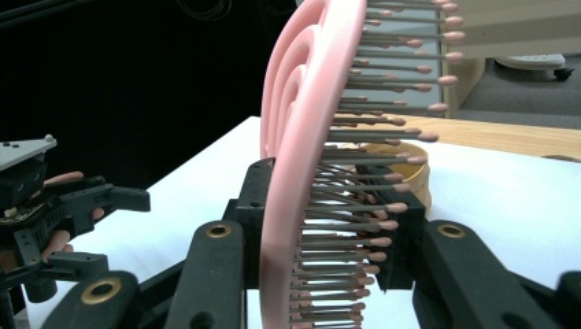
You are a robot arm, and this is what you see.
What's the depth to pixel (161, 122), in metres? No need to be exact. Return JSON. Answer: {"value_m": 1.3}
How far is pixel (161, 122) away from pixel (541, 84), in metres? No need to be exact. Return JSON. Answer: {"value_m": 1.9}
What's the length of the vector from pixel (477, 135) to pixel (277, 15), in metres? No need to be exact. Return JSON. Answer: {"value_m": 1.2}
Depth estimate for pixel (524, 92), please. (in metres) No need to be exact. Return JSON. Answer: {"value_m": 1.5}
